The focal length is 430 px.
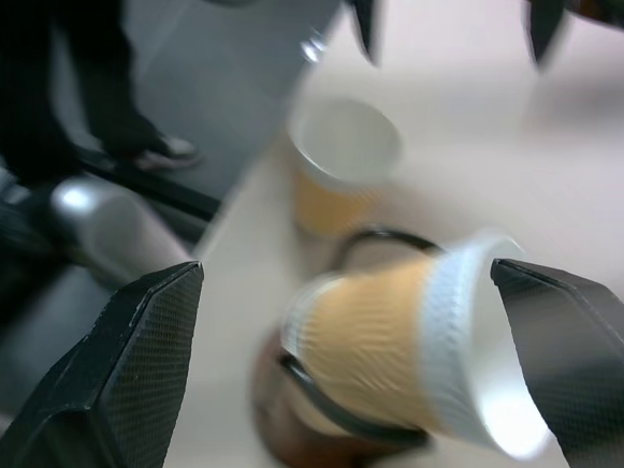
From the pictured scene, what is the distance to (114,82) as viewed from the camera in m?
0.994

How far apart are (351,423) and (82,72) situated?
3.464 ft

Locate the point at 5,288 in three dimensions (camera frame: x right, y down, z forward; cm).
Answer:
(-24.6, 4.4, 33.4)

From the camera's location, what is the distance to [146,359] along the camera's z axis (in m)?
0.069

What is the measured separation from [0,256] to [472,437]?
0.348m

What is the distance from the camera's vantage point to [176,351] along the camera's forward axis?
0.277 feet

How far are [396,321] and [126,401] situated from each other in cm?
8.9

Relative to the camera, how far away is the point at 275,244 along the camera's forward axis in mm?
326

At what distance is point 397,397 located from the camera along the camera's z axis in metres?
0.134

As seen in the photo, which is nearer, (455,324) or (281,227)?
(455,324)

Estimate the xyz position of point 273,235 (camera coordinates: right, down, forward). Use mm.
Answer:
(-30, 1, 329)

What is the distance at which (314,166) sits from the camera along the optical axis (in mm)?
263

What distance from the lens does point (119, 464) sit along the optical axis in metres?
0.060

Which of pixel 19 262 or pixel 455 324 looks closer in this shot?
pixel 455 324

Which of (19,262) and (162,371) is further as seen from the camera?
(19,262)

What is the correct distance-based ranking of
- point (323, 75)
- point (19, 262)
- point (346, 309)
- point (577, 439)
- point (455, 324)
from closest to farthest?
point (577, 439) < point (455, 324) < point (346, 309) < point (19, 262) < point (323, 75)

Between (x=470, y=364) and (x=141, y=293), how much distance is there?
0.280 ft

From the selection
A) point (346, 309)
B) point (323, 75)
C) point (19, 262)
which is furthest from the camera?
point (323, 75)

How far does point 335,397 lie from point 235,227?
0.628 ft

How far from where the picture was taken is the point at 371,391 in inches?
5.62

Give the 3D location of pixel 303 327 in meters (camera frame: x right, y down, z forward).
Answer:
(-0.004, 0.040, 0.181)

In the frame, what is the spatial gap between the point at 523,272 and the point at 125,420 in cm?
8.0

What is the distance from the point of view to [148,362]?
70mm
